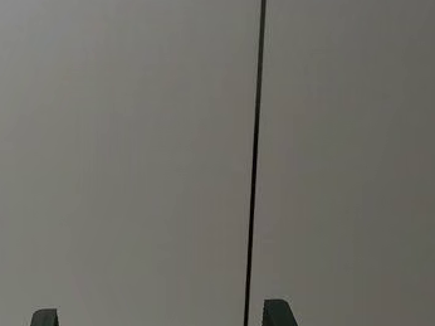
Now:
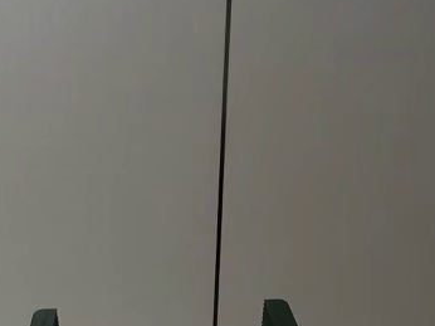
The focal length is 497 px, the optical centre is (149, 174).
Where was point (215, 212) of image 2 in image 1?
[246, 220]
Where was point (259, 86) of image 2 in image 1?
[293, 91]
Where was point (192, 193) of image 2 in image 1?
[222, 201]
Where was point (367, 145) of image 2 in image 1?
[405, 153]
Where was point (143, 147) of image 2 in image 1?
[173, 154]
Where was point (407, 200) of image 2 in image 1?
out of view
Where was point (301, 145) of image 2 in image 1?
[335, 152]
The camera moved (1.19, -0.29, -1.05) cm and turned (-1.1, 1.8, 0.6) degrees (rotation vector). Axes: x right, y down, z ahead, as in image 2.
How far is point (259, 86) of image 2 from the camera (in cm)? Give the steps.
Same point in image 1: (293, 91)
Lens distortion: small
Corrected for the turn = (293, 91) rotated by (1.1, -1.8, -0.6) degrees = (276, 80)
Shift in x = 276 − 259 = 17 px
Pixels from centre = 276 − 149 = 127 px
Depth = (focal length × move right − pixels from centre × move ahead) / shift = (497 × 1.19 − 127 × (-1.05)) / 17 = (591.43 − (-133.35)) / 17 = 724.78 / 17 = 42.6 cm
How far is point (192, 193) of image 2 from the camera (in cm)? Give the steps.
Same point in image 1: (222, 201)
Lens distortion: small
Corrected for the turn = (222, 201) rotated by (1.1, -1.8, -0.6) degrees = (206, 191)
Shift in x = 206 − 192 = 14 px
Pixels from centre = 206 − 149 = 57 px
Depth = (focal length × move right − pixels from centre × move ahead) / shift = (497 × 1.19 − 57 × (-1.05)) / 14 = (591.43 − (-59.85)) / 14 = 651.28 / 14 = 46.5 cm
